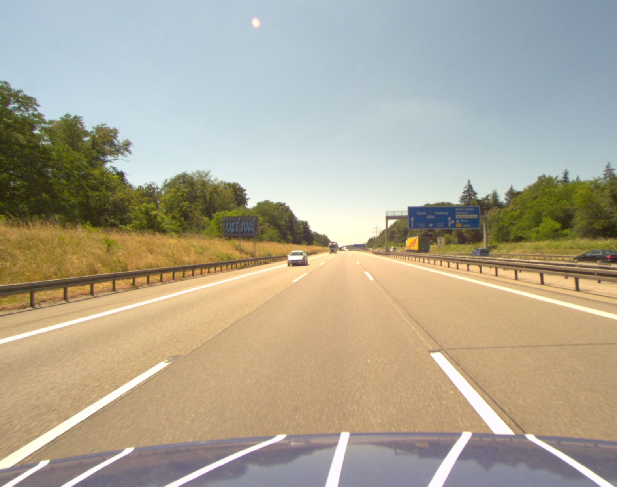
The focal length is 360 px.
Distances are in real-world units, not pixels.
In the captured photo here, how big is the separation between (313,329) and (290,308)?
291 centimetres

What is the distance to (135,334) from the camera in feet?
26.1

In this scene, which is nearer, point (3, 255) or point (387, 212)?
point (3, 255)

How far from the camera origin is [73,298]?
14.2 meters

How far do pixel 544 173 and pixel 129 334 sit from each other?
80.7m

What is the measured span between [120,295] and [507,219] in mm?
78851

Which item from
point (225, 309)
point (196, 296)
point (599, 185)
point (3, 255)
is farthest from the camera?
point (599, 185)

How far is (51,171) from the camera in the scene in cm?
3434

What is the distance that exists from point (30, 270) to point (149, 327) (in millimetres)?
9151

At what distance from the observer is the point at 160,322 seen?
360 inches

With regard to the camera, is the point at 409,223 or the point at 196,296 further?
the point at 409,223

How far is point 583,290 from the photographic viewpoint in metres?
10.7

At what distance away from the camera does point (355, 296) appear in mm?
11801

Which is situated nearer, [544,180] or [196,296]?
[196,296]

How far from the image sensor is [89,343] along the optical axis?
24.2 feet

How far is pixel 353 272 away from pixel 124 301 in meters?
13.6

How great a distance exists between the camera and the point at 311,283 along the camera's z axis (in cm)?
1676

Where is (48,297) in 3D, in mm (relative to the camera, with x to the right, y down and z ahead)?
(-9098, 1947, 13796)

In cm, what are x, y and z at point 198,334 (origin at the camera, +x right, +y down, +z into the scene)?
(-221, 187, 761)

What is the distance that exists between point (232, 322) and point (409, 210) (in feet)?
216

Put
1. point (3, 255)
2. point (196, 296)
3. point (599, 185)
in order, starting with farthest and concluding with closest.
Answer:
point (599, 185)
point (3, 255)
point (196, 296)

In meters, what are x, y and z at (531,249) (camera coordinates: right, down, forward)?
(35.07, 0.91, 52.88)

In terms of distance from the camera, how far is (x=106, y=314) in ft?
35.4
